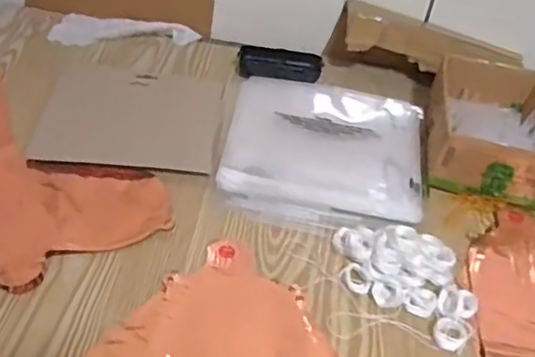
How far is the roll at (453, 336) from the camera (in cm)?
49.4
